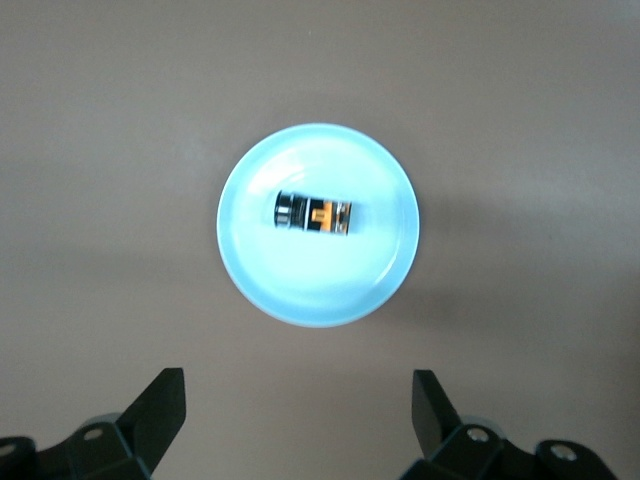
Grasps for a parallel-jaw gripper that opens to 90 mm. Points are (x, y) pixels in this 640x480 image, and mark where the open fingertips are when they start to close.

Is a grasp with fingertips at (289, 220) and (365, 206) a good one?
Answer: No

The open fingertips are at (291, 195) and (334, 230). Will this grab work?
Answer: No

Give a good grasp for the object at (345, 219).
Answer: [[310, 240], [316, 185]]

